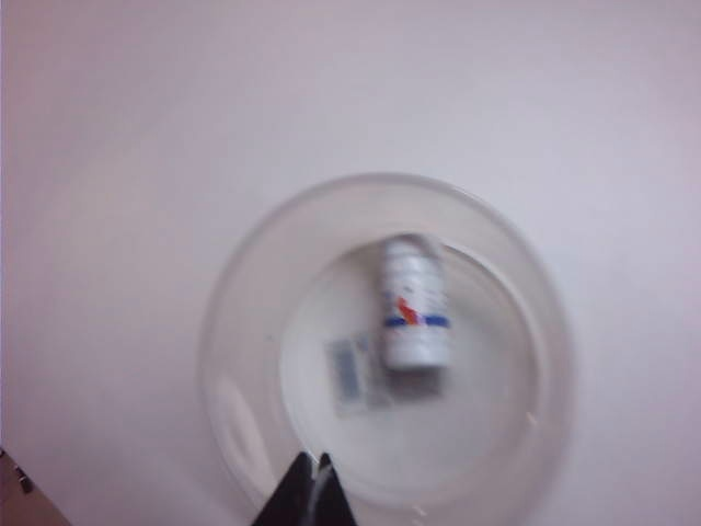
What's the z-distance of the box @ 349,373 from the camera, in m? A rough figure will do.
0.27 metres

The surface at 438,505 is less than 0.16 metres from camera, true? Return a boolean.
false

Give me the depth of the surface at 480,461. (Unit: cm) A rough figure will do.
24 centimetres

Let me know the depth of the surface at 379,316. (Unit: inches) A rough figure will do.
11 inches

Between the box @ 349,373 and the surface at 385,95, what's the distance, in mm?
170 millimetres

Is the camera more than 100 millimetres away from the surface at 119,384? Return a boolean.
true

